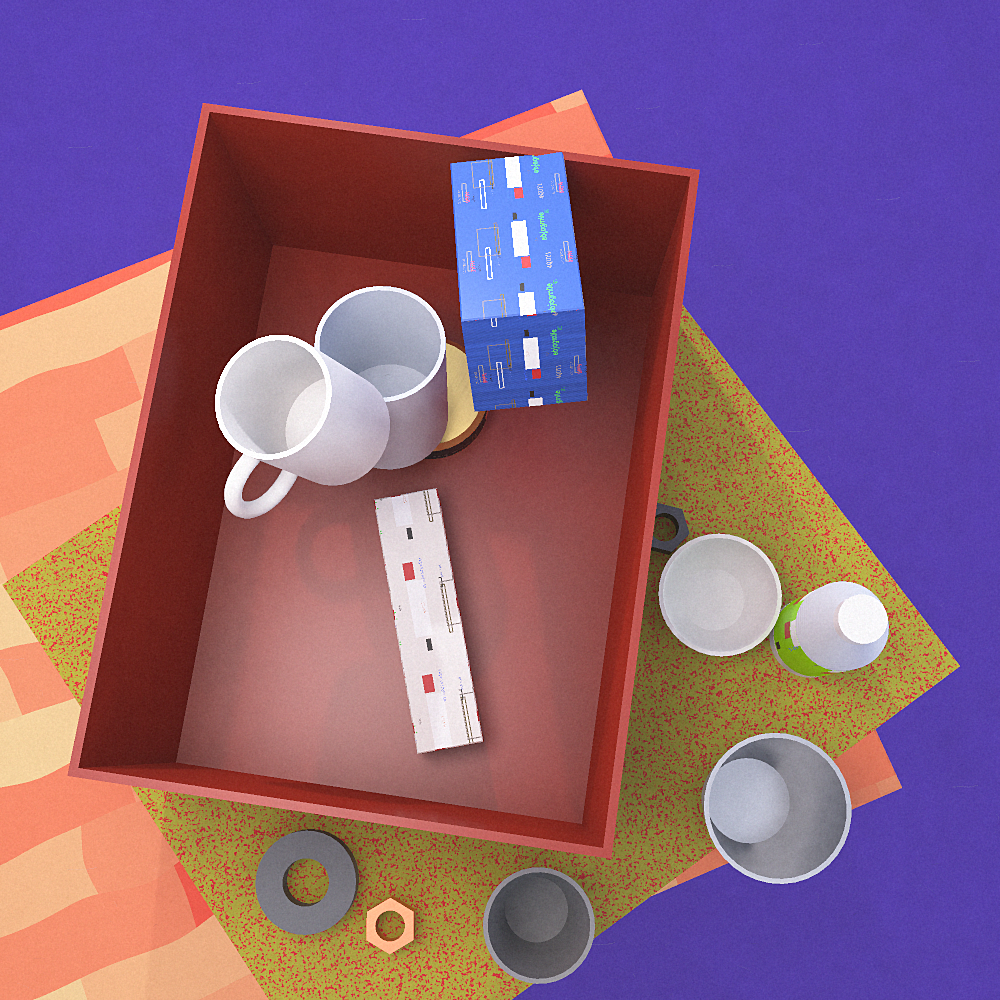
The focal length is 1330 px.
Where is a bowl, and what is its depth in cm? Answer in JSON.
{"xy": [720, 595], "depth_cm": 96.0}
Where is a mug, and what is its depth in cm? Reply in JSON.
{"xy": [394, 363], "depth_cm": 95.1}
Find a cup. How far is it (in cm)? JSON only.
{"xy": [777, 808], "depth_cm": 93.3}
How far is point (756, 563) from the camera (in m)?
0.945
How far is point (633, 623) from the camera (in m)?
0.741
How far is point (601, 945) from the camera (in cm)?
178.0
